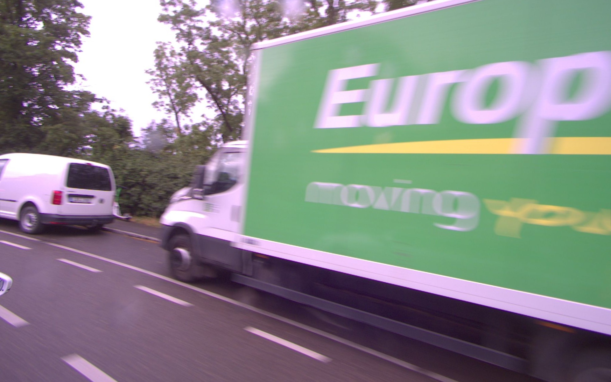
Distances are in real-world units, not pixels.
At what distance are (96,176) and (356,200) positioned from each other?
24.2 ft

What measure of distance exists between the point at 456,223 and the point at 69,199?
26.8 ft

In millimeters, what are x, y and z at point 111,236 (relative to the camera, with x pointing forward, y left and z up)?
(8523, 5313, -952)

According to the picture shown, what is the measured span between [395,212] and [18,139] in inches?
705

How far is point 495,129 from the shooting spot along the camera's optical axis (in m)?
2.53

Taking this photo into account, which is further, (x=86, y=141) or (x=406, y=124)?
(x=86, y=141)

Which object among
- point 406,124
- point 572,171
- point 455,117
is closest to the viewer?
point 572,171

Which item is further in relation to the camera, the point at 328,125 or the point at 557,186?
the point at 328,125

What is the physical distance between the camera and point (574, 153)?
227 centimetres

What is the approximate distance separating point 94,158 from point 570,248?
14.3 metres

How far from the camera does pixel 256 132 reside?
12.8 ft

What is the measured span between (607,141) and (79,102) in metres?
20.3

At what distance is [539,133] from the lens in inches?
93.7

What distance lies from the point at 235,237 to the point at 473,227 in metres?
2.98

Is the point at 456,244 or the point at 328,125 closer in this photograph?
the point at 456,244

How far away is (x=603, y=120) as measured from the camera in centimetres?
219

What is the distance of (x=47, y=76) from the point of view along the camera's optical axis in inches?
552

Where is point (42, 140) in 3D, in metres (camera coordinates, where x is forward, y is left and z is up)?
(15.06, 12.67, 2.74)

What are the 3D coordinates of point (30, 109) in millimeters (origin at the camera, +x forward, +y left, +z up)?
(15782, 13879, 4352)

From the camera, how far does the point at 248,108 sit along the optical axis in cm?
389

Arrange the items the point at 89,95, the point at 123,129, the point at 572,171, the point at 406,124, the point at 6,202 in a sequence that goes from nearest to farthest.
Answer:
the point at 572,171 → the point at 406,124 → the point at 6,202 → the point at 123,129 → the point at 89,95

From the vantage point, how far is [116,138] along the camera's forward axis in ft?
40.5

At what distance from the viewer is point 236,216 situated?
13.0ft
